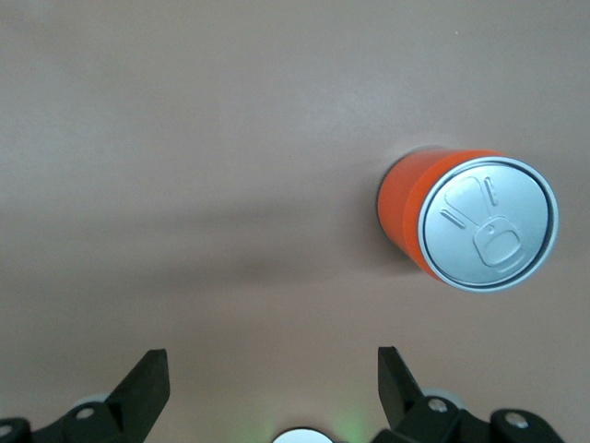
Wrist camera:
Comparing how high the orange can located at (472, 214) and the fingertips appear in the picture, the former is higher.
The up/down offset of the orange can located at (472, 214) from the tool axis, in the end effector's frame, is 1.6 in up.
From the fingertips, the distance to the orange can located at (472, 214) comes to 13.4 in.
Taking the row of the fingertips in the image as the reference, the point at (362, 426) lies below it.
